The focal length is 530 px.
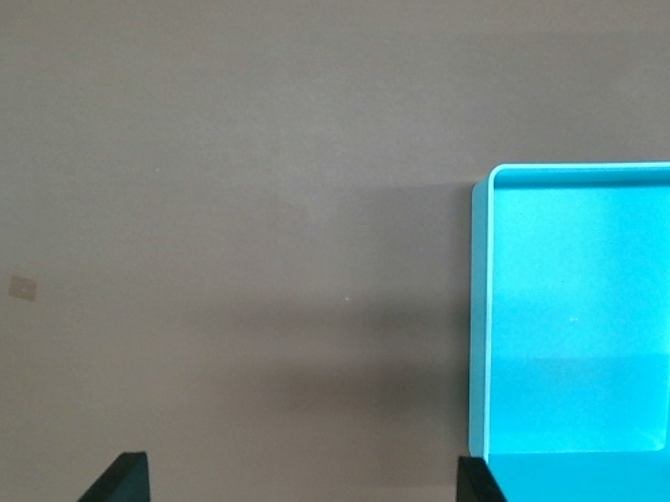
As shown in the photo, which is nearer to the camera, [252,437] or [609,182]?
[609,182]

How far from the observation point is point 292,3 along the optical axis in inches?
21.73

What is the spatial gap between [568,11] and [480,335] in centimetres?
34.5

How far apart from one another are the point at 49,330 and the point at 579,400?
1.950ft

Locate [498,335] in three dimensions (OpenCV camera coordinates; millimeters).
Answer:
(178, 93, 565)

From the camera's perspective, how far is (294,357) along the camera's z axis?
1.887ft

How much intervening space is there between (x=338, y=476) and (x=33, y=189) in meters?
0.462

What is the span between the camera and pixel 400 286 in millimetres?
567

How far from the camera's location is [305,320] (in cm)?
57.2

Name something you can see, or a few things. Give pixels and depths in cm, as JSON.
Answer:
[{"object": "bin", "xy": [482, 318], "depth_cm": 49.8}]

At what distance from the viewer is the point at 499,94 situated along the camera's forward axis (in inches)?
21.71

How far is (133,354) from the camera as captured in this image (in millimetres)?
581

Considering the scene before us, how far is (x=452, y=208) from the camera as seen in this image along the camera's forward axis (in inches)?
22.04

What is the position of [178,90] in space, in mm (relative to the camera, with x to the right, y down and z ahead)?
(-164, -168, 561)

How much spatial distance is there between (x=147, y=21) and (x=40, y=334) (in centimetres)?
35.9

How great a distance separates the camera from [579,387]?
0.566 meters
